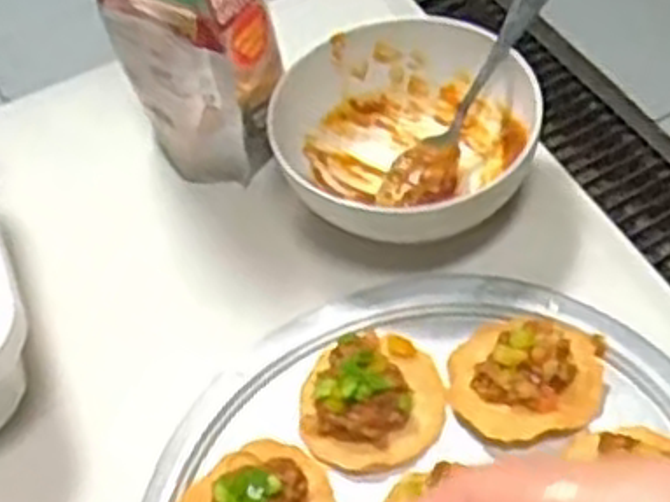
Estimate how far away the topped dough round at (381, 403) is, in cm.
59.8
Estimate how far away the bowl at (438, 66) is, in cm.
69.1
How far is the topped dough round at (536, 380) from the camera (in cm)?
60.2
